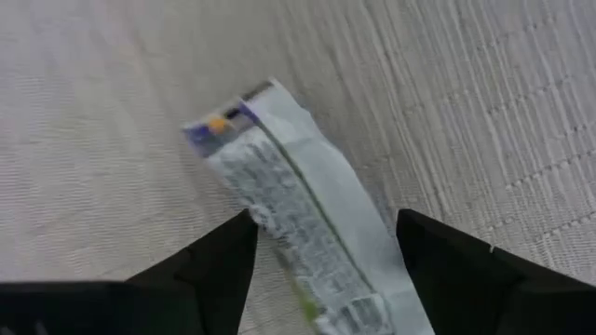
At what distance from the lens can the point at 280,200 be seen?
0.320 feet

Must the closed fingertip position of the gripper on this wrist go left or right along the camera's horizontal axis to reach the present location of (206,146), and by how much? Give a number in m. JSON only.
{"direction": "left", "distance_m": 0.040}

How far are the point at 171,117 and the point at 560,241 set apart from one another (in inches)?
6.69

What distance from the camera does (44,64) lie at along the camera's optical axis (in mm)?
111

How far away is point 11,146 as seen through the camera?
0.112 metres

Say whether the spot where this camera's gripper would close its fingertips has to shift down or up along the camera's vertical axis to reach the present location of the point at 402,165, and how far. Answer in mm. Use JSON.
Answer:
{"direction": "up", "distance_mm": 20}

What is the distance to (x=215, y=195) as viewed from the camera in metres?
0.118

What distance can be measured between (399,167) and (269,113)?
0.059 metres

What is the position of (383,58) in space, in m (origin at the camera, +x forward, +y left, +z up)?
(0.120, -0.033, 0.044)

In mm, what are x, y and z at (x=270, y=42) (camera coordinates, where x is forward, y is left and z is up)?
(116, 11, 49)

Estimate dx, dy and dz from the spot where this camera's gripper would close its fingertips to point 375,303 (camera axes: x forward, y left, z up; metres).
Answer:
(0.002, -0.018, -0.032)

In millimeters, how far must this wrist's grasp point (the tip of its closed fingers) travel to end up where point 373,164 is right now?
31

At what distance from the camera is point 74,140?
11.3 centimetres

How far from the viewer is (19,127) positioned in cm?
11.1

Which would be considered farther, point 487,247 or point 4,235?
point 4,235

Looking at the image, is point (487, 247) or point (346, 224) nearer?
point (487, 247)

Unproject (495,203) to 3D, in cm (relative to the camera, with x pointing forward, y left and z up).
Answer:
(12.6, -8.3, -1.5)

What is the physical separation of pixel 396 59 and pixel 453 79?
0.025m

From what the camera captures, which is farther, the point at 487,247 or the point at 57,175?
the point at 57,175

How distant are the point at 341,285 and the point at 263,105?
0.225 ft

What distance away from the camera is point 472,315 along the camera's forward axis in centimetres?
6.8

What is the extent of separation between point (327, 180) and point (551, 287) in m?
0.062

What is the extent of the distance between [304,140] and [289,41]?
4.5 cm

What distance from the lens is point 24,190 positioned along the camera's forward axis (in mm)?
113

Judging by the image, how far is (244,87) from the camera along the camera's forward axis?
0.117 meters
